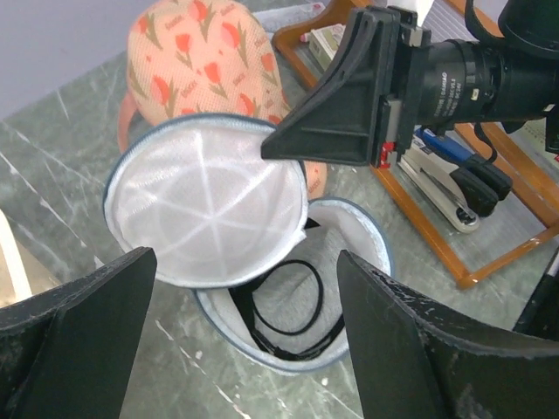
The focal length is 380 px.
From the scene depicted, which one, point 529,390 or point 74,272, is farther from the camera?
point 74,272

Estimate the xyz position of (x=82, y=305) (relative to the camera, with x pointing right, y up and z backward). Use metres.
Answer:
(-0.047, -0.023, -0.086)

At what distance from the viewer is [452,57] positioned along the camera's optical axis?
24.9 centimetres

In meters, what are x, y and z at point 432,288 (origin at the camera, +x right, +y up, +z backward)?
(0.193, -0.100, -0.483)

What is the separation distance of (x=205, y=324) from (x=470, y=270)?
34.4 cm

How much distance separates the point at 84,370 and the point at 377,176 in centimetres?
49.7

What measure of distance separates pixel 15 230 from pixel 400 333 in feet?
1.699

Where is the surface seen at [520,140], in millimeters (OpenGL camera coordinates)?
(256, 73, -412)

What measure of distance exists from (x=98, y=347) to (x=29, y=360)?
0.030 m

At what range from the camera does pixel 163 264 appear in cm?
31.3

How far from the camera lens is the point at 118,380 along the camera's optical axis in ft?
0.359

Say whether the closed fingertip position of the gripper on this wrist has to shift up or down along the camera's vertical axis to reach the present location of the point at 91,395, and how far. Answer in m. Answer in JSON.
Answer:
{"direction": "down", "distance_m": 0.029}

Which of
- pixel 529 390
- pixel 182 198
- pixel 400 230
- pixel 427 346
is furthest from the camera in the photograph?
pixel 400 230

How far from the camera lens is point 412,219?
0.506m

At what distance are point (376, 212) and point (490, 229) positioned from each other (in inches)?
6.27

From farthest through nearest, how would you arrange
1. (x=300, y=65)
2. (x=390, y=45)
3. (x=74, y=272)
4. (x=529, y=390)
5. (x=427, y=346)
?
(x=300, y=65), (x=74, y=272), (x=390, y=45), (x=427, y=346), (x=529, y=390)

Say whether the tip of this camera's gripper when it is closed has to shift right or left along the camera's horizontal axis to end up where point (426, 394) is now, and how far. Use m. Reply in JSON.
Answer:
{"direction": "right", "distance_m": 0.041}

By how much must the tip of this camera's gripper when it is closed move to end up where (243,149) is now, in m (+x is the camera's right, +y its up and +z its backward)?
(-0.014, 0.064, -0.136)

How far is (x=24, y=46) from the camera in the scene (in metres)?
0.501

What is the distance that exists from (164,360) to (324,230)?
228 mm

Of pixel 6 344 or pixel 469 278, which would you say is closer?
pixel 6 344

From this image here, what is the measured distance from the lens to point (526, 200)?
1.756ft

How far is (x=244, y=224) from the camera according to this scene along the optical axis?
31.3 centimetres

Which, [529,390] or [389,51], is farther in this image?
[389,51]

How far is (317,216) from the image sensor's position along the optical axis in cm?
35.9

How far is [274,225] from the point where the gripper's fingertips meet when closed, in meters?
0.174

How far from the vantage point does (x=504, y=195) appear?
491mm
